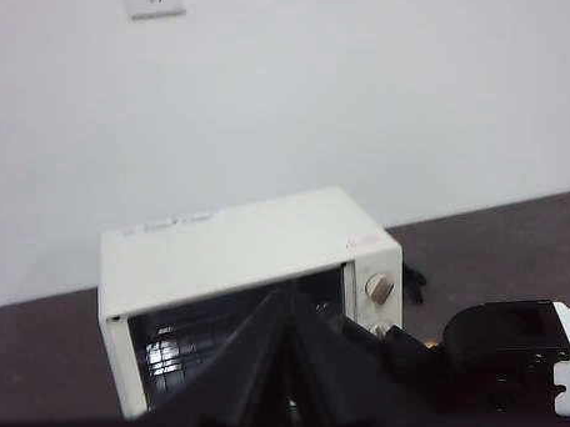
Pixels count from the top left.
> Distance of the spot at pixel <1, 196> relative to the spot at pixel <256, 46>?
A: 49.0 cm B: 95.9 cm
A
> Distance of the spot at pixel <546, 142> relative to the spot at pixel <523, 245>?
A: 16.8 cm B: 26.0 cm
B
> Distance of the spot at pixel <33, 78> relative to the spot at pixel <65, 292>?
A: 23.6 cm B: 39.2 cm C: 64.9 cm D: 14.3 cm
B
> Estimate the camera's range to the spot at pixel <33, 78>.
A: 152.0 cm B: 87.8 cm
B
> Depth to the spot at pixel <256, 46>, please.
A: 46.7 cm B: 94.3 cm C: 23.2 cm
B
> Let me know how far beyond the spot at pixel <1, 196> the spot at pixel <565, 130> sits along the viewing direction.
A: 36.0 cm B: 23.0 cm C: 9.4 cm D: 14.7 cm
B
